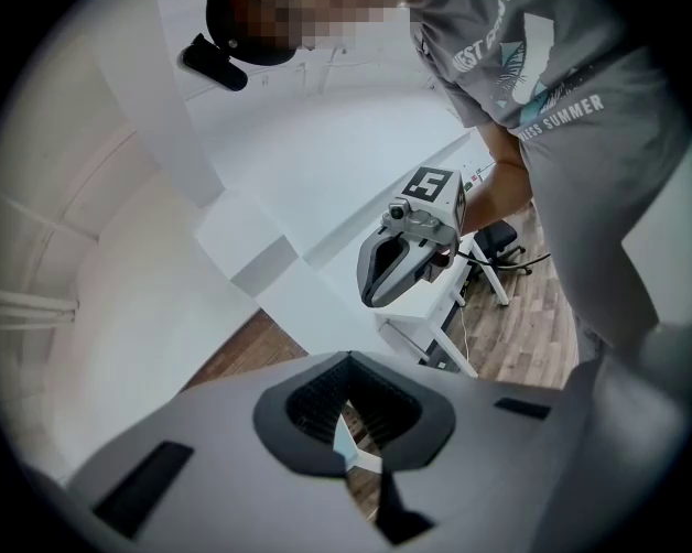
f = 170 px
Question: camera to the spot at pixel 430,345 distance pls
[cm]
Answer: 150.6 centimeters

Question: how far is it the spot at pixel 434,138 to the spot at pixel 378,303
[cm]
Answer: 304.1 centimeters

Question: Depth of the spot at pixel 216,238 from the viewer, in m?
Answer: 0.848 meters

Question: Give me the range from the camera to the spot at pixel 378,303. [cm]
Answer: 17.3 centimeters

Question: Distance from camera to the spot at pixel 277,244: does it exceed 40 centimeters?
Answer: Yes

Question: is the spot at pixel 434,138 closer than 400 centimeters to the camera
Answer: Yes

